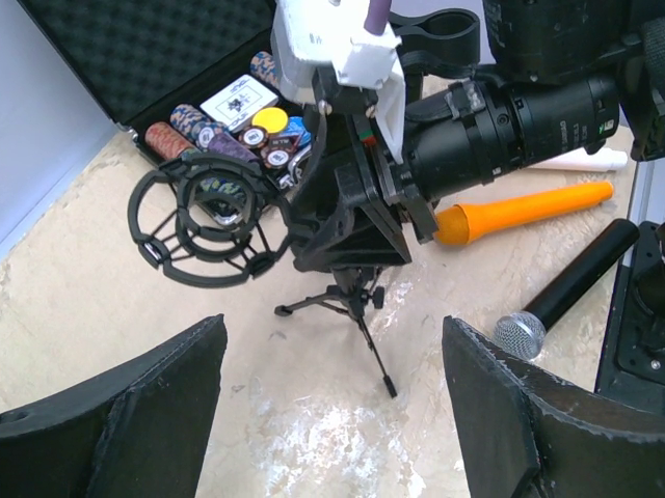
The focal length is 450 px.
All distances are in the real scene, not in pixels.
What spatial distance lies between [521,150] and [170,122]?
52.6cm

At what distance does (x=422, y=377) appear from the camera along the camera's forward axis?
47.2cm

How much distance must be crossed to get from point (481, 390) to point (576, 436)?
0.141 feet

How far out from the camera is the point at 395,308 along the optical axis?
0.511m

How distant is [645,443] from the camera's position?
4.5cm

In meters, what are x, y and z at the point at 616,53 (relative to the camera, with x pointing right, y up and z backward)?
(0.126, 0.087, -0.190)

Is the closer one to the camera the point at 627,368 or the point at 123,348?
the point at 627,368

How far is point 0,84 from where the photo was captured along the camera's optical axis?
0.547 metres

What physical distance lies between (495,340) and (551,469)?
1.366ft

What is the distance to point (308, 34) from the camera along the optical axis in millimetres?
173

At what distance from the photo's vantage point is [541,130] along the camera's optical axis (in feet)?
0.710

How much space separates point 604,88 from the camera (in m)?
0.207

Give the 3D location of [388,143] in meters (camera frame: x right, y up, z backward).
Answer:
(0.026, 0.048, -0.205)

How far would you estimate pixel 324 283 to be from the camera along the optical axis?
20.98 inches

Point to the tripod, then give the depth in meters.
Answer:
(351, 306), 0.413 meters

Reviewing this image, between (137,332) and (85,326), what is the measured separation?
0.209 ft

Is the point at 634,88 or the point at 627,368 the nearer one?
the point at 634,88

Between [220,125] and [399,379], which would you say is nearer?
[399,379]
